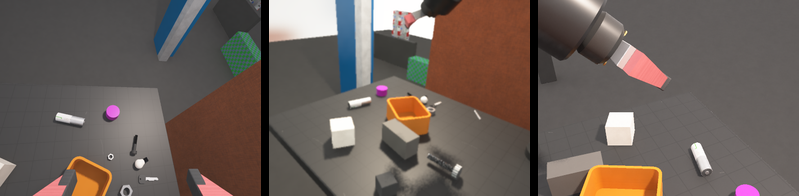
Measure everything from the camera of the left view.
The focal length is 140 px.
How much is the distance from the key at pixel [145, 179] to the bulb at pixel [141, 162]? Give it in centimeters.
4.3 cm
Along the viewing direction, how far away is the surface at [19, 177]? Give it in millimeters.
302 mm
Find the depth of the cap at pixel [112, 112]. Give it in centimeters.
39.0 cm
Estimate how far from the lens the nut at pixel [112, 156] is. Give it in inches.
14.0 in
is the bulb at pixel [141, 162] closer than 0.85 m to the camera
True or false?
True
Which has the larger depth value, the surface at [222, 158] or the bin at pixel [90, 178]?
The surface at [222, 158]
